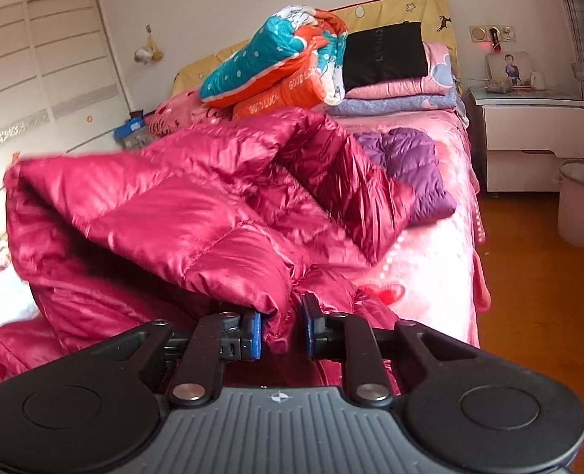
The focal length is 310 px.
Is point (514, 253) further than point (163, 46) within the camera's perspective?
No

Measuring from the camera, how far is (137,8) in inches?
73.58

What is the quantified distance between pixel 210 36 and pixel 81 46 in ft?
4.439

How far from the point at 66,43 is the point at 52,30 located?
0.687 feet

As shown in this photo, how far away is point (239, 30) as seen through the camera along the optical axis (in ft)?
5.588

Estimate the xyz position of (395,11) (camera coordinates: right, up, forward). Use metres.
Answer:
(0.529, 1.131, 1.206)

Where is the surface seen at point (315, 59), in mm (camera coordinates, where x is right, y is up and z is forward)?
(101, 742, 1155)

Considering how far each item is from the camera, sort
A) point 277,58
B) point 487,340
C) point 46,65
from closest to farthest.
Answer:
1. point 487,340
2. point 277,58
3. point 46,65

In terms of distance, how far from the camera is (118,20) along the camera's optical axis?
199.8cm

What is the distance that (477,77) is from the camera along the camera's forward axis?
1.249 m

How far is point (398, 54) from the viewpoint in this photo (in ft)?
3.542

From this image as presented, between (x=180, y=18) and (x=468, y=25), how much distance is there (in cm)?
194.6

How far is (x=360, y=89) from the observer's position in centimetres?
118.2

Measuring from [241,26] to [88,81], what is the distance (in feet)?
5.001

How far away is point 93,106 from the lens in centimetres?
215.8

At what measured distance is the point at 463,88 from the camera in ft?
4.048

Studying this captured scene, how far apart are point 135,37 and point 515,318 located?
307.7 centimetres

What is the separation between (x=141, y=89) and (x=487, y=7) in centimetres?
266.0

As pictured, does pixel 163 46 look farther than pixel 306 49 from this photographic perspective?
Yes

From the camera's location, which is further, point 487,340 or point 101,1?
point 101,1

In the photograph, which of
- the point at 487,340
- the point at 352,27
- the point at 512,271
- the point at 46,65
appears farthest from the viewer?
the point at 46,65

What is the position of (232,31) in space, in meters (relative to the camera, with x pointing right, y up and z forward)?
(-0.389, 1.363, 1.722)

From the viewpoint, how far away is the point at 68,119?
1976 mm
